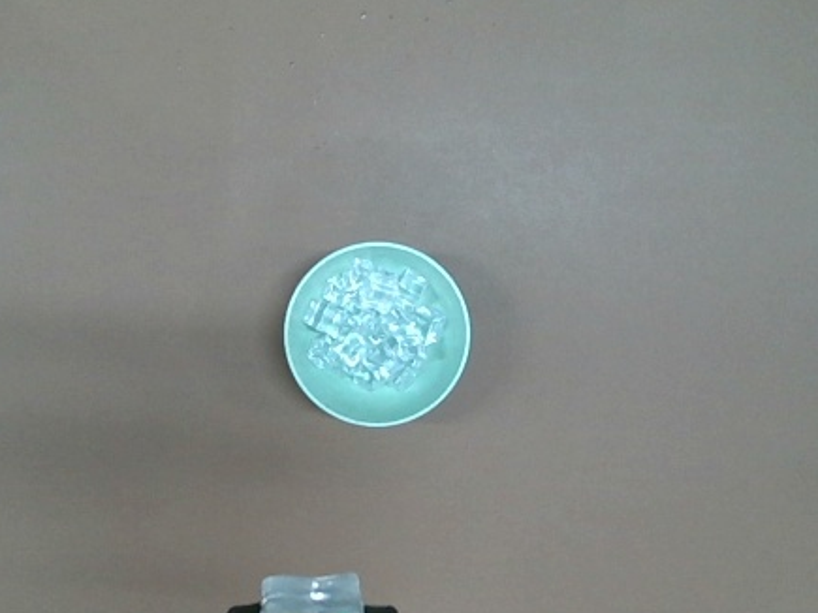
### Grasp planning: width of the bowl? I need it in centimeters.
13.7

